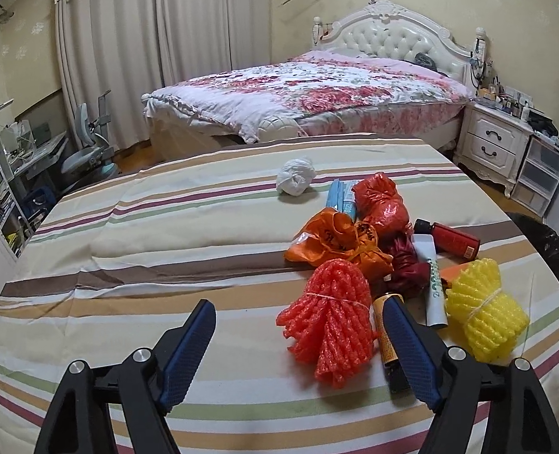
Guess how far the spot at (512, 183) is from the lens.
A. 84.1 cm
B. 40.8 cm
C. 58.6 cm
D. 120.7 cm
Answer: D
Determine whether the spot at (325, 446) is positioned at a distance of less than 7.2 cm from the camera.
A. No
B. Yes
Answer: A
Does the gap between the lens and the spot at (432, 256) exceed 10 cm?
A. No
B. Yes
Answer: B
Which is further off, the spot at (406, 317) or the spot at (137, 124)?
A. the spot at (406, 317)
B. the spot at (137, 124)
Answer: B
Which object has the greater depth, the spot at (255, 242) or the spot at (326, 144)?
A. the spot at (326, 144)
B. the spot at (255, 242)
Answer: A
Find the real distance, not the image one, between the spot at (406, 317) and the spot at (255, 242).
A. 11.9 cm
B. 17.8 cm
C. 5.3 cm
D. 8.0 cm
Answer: B
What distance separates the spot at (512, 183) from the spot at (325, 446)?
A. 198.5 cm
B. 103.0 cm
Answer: A
